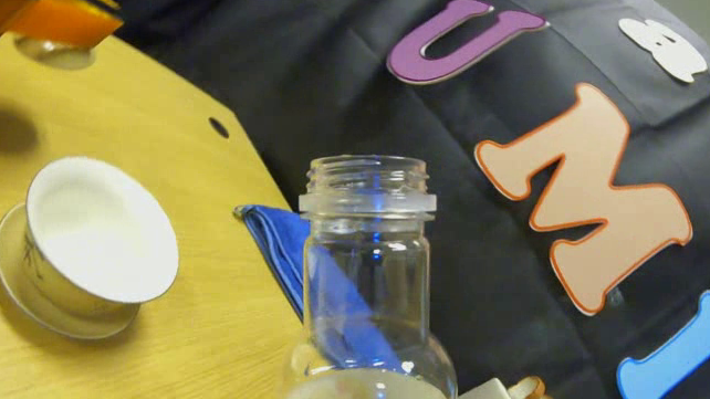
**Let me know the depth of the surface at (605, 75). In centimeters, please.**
57.4

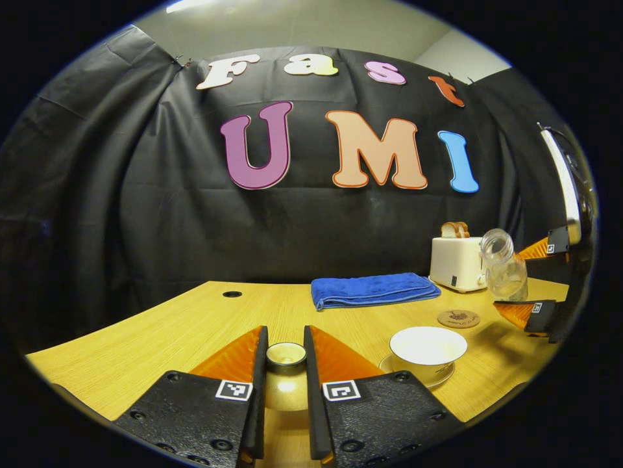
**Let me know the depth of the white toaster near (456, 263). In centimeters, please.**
46.5

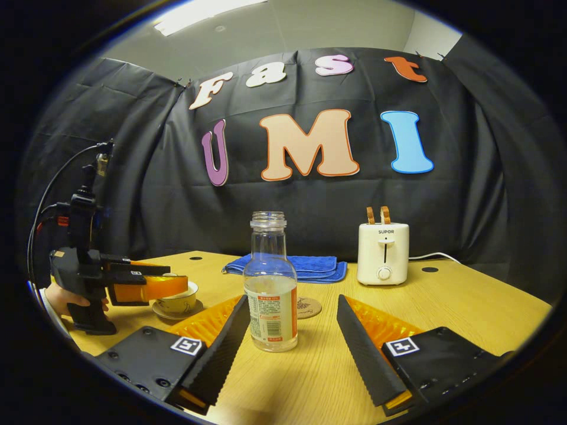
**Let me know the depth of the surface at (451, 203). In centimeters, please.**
47.6

